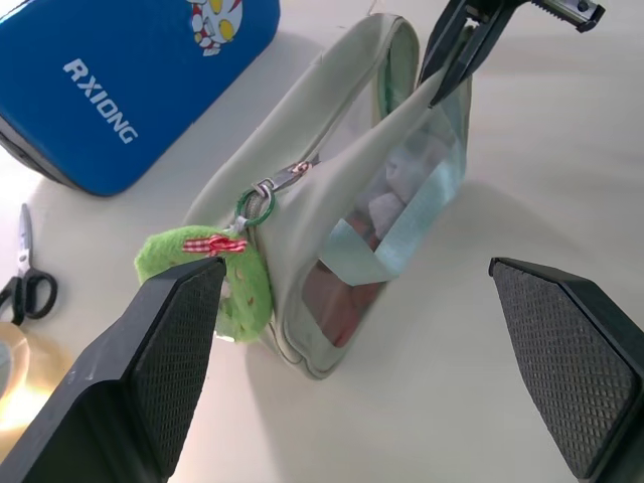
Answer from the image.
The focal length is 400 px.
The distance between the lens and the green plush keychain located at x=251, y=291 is 19.0 centimetres.
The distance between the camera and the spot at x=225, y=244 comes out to 18.2 centimetres.
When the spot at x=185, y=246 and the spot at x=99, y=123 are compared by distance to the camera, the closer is the spot at x=185, y=246.
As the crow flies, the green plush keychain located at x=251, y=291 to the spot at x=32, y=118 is 28.5 centimetres.
